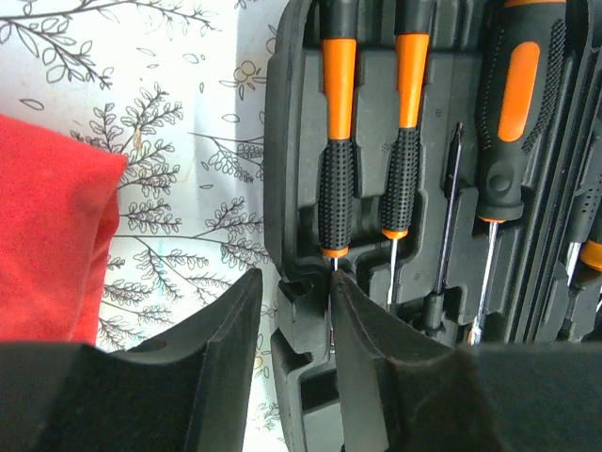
fingertips to the large screwdriver seen at (521, 71) under 6 in? (Y/N) Answer: Y
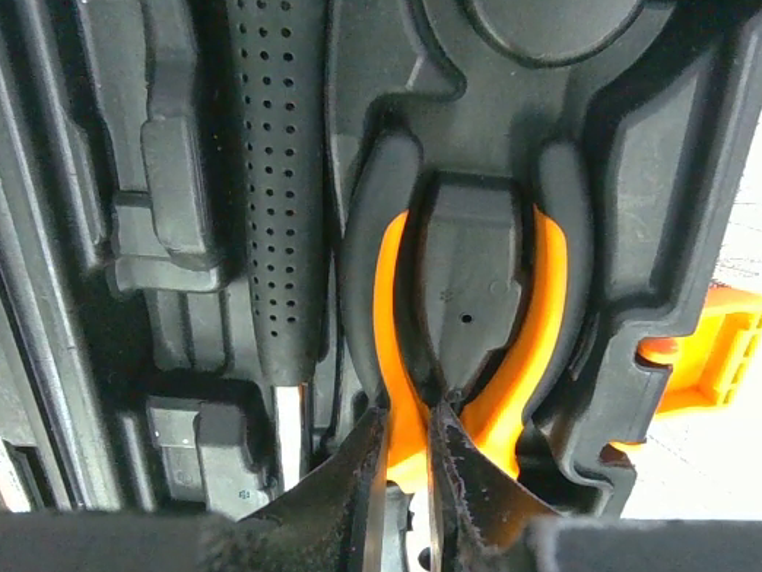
fingertips to the larger screwdriver under 5 in? (Y/N) Answer: Y
